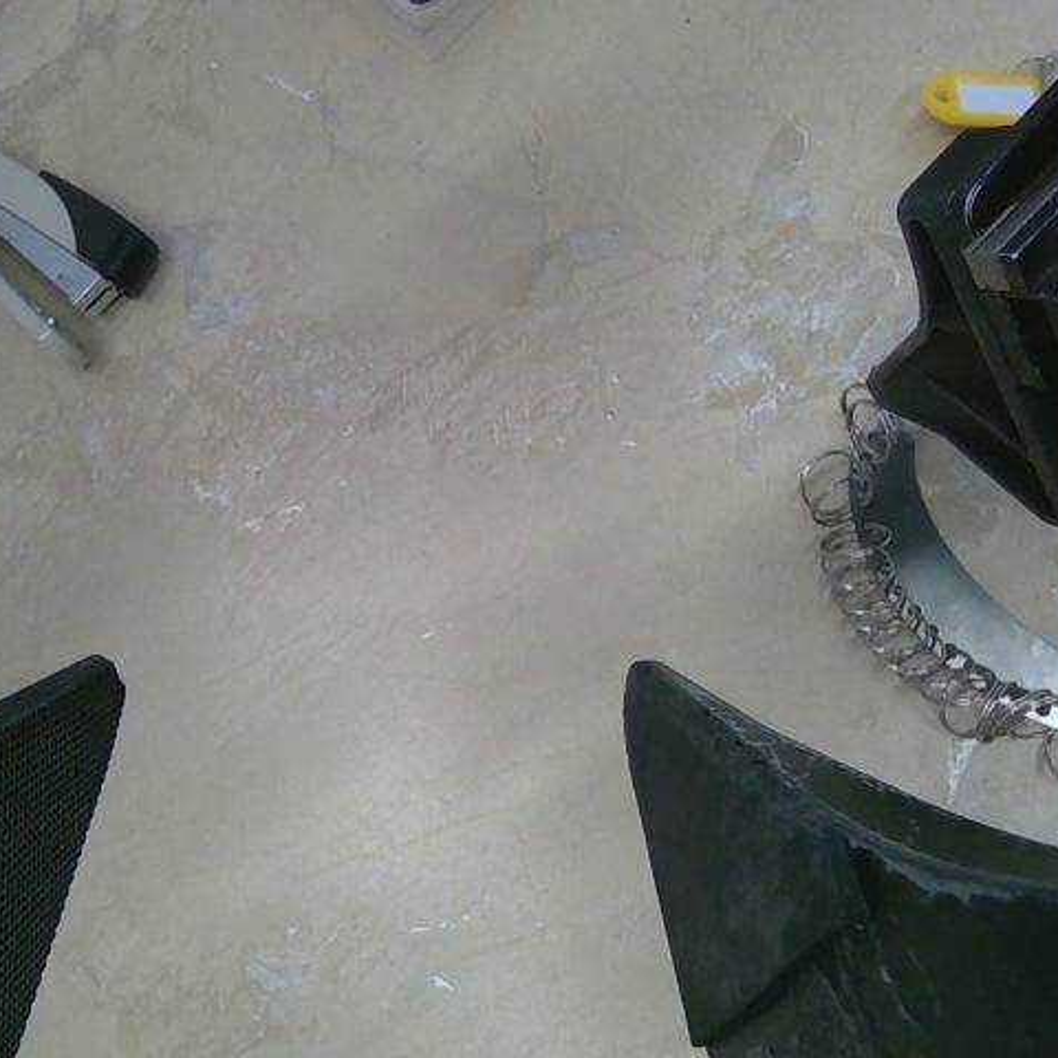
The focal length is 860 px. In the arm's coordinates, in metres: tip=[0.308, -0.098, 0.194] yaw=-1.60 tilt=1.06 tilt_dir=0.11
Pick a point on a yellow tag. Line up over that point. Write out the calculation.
Yellow tag: at (964, 98)
Spot straight below the gripper: (506, 702)
Error right in the picture ≈ 0.172 m
Error up in the picture ≈ 0.211 m
Picture right, in the arm's axes = (cos(yaw), sin(yaw)) = (cos(-1.60), sin(-1.60)) = (-0.029, -1.000)
Picture up, in the arm's axes = (-sin(yaw), cos(yaw)) = (1.000, -0.029)
Move = error right · picture right + error up · picture up = 0.172 · (-0.029, -1.000) + 0.211 · (1.000, -0.029) = (0.206, -0.178) m
New position = tip + move = (0.308, -0.098) + (0.206, -0.178) = (0.514, -0.276) m
Length of the move = √(0.206² + (-0.178)²) = 0.272 m
Lined up before moving (within 0.02 m)? 0.272 ≥ 0.02, so no
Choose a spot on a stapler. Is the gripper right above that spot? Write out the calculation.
Stapler: at (87, 254)
Spot straight below the gripper: (506, 702)
Error right in the picture ≈ -0.166 m
Error up in the picture ≈ 0.183 m
Picture right, in the arm's axes = (cos(yaw), sin(yaw)) = (cos(-1.60), sin(-1.60)) = (-0.029, -1.000)
Picture up, in the arm's axes = (-sin(yaw), cos(yaw)) = (1.000, -0.029)
Move = error right · picture right + error up · picture up = -0.166 · (-0.029, -1.000) + 0.183 · (1.000, -0.029) = (0.188, 0.161) m
New position = tip + move = (0.308, -0.098) + (0.188, 0.161) = (0.496, 0.063) m
Length of the move = √(0.188² + 0.161²) = 0.248 m
Lined up (within 0.02 m)? 0.248 ≥ 0.02, so no
